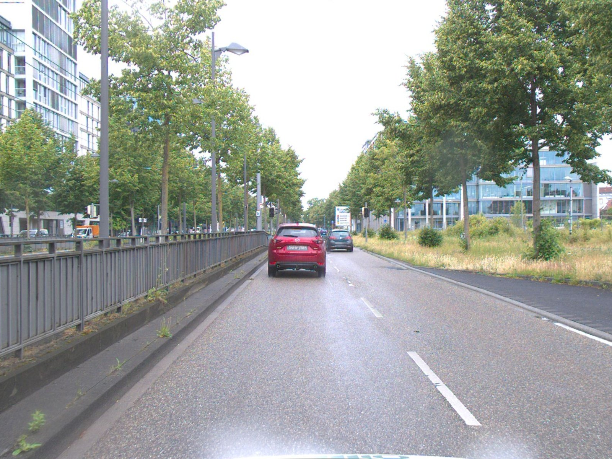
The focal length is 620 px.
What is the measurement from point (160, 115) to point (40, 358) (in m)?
7.01

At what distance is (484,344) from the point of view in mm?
8301

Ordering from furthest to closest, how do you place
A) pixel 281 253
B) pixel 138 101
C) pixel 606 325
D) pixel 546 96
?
pixel 546 96
pixel 281 253
pixel 138 101
pixel 606 325

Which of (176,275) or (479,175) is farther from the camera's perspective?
(479,175)

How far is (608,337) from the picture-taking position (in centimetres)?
867

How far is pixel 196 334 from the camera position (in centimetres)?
903

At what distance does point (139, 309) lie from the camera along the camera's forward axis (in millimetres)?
8684

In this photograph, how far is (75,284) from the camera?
6462 millimetres

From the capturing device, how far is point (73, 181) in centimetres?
7229

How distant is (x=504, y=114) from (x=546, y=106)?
7.19 feet

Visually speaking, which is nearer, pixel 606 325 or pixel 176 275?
pixel 606 325

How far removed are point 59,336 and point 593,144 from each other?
67.2 ft

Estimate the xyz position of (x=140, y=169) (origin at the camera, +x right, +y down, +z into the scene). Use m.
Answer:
(-13.92, -4.81, 52.41)

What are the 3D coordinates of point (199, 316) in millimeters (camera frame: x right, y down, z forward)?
(-1680, 1309, 9856)

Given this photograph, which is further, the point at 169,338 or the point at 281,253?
the point at 281,253

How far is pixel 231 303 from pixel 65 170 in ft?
176

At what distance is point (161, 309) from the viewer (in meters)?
9.67

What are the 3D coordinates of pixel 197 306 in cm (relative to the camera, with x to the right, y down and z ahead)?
(-188, 129, 1086)

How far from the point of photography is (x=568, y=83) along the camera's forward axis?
66.3ft

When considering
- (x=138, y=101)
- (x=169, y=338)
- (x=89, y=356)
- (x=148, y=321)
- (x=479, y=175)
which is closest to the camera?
(x=89, y=356)

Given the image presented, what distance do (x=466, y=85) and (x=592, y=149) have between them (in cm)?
538

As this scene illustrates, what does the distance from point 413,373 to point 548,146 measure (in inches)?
714

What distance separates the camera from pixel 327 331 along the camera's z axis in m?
9.32
